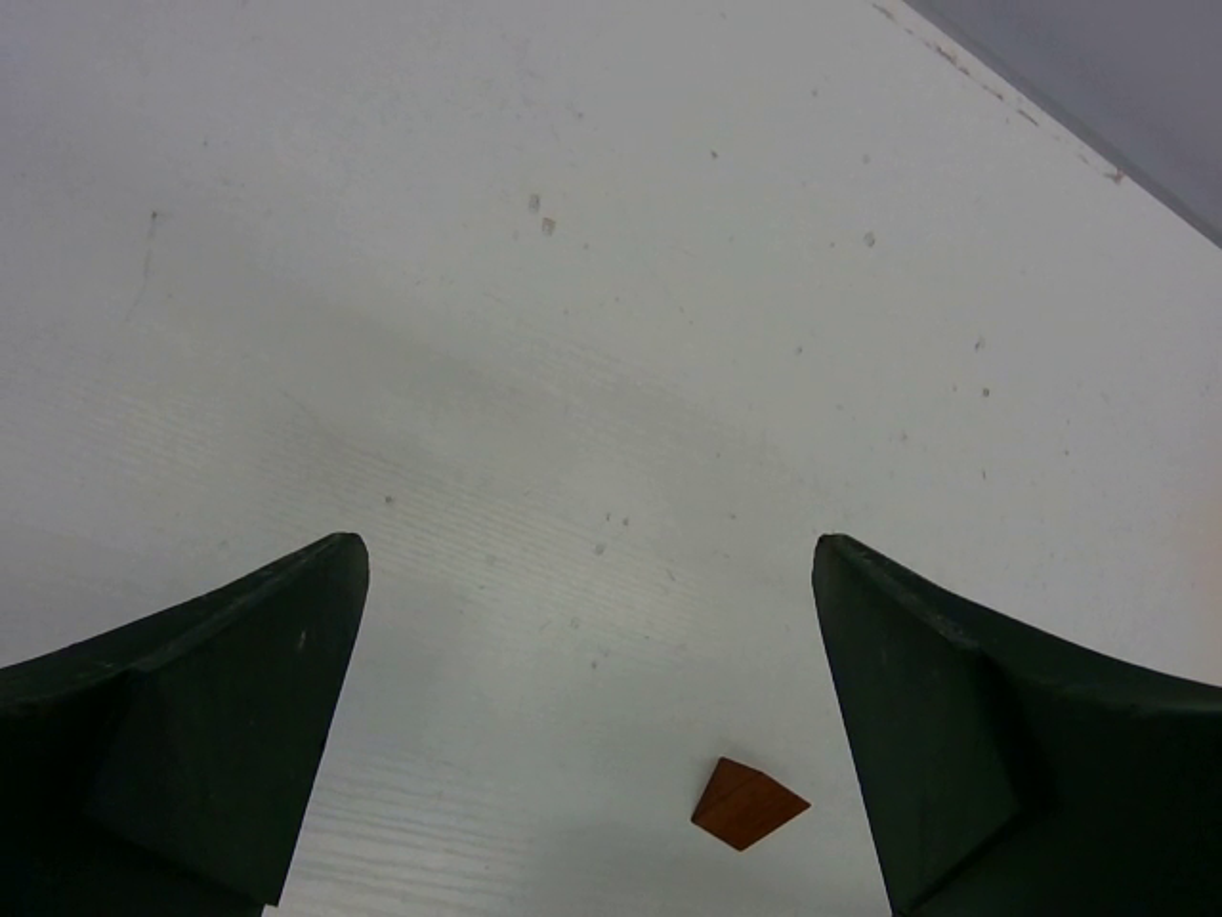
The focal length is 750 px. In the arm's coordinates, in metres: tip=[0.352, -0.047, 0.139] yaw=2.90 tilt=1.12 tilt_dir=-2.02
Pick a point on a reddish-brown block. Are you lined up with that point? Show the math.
Reddish-brown block: at (749, 803)
Where the gripper would land if lowered straight down: (442, 613)
Gap right in the picture ≈ 0.128 m
Gap up in the picture ≈ -0.076 m
Picture right, in the arm's axes = (cos(yaw), sin(yaw)) = (cos(2.90), sin(2.90)) = (-0.971, 0.239)
Picture up, in the arm's axes = (-sin(yaw), cos(yaw)) = (-0.239, -0.971)
Move = gap right × picture right + gap up × picture up = 0.128 × (-0.971, 0.239) + (-0.076) × (-0.239, -0.971) = (-0.106, 0.104) m
Target = tip + move = (0.352, -0.047) + (-0.106, 0.104) = (0.246, 0.057) m
Length of the move = √((-0.106)² + 0.104²) = 0.148 m
Lined up (within 0.02 m)? 0.148 ≥ 0.02, so no
